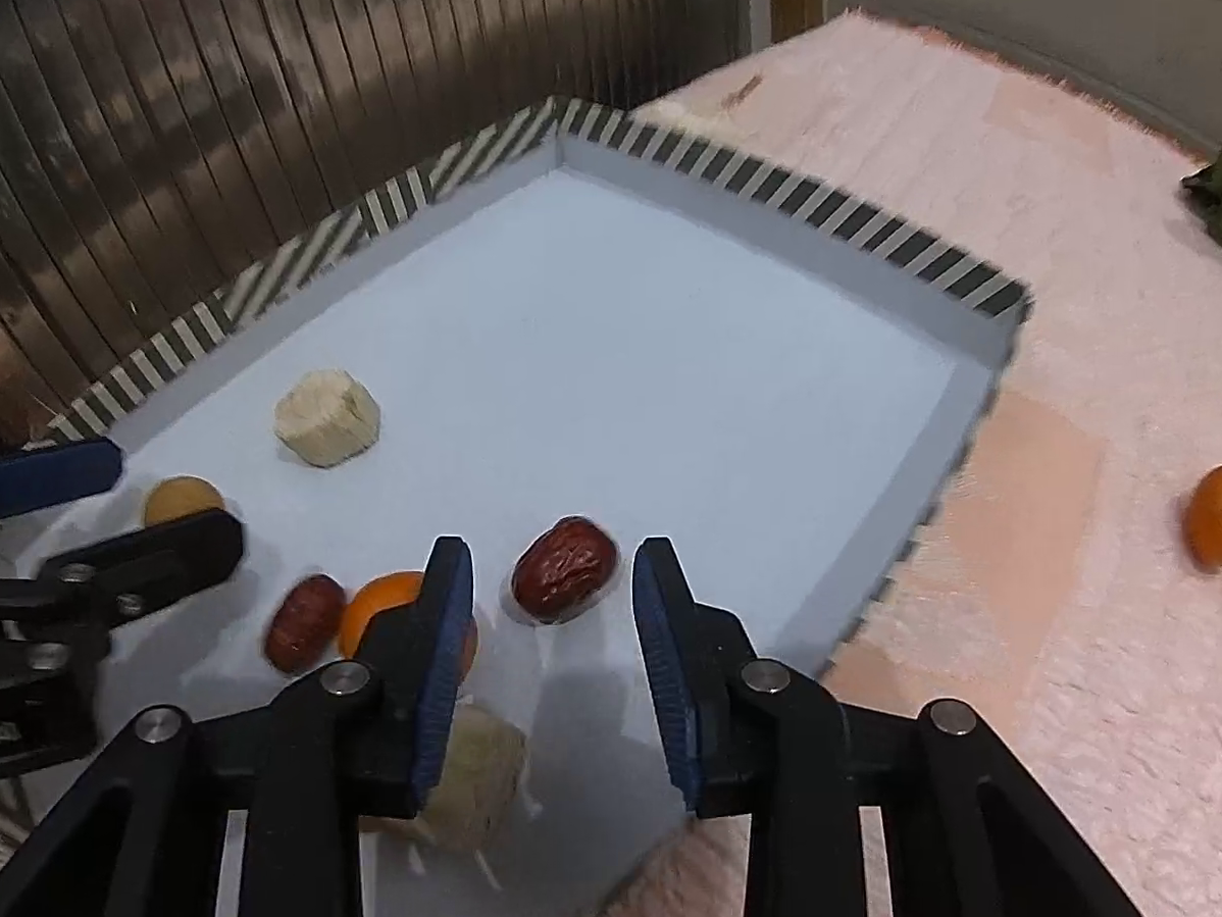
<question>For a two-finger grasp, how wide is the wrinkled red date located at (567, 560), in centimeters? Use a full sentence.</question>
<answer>The estimated width of the wrinkled red date located at (567, 560) is 1.9 centimeters.</answer>
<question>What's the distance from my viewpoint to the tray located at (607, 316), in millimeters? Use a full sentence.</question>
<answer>Seen from the camera, the tray located at (607, 316) lies at a depth of 222 millimeters.</answer>
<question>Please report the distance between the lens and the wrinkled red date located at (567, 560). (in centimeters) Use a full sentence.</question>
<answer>The distance from the camera to the wrinkled red date located at (567, 560) is 14.6 centimeters.</answer>
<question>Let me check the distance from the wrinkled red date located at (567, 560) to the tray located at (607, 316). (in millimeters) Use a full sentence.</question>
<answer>The Euclidean distance from the wrinkled red date located at (567, 560) to the tray located at (607, 316) measures 103 millimeters.</answer>
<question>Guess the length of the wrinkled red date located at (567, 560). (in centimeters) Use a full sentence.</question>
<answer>Taking its longest dimension, the wrinkled red date located at (567, 560) measures about 2.7 centimeters.</answer>
